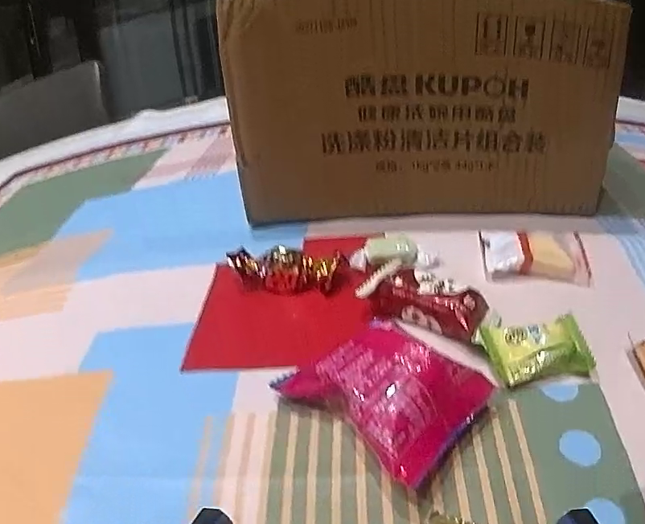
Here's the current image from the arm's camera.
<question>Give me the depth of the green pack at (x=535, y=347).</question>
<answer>Estimated at 18.3 cm.</answer>
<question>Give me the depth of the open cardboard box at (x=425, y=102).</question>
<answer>Estimated at 26.5 cm.</answer>
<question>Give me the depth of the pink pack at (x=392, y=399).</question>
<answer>Estimated at 15.0 cm.</answer>
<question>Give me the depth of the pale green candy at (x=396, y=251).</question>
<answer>Estimated at 25.8 cm.</answer>
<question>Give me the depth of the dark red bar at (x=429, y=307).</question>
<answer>Estimated at 20.7 cm.</answer>
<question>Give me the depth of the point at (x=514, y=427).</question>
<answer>Estimated at 16.4 cm.</answer>
